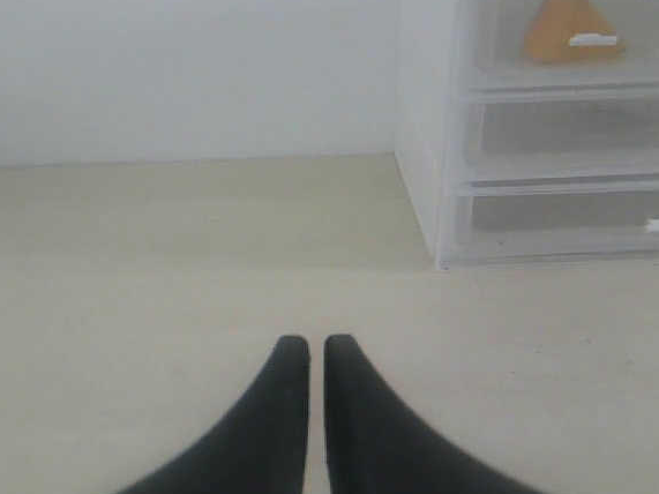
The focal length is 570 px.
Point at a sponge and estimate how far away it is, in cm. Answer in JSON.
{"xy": [562, 24], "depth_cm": 38.4}
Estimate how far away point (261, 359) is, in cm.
39.1
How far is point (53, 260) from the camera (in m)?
0.51
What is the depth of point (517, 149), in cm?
43.3
